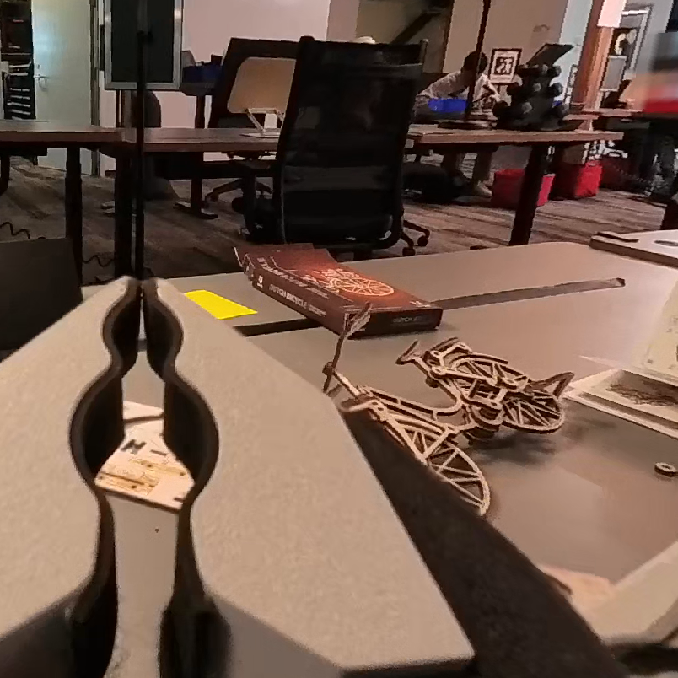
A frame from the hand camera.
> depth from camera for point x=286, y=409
around 9.8 centimeters
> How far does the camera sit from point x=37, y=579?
around 6.5 centimeters
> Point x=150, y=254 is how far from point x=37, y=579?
around 369.9 centimeters
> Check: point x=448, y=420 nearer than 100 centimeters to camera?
yes
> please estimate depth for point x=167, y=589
around 25.5 centimeters
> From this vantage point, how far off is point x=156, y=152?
around 242.5 centimeters
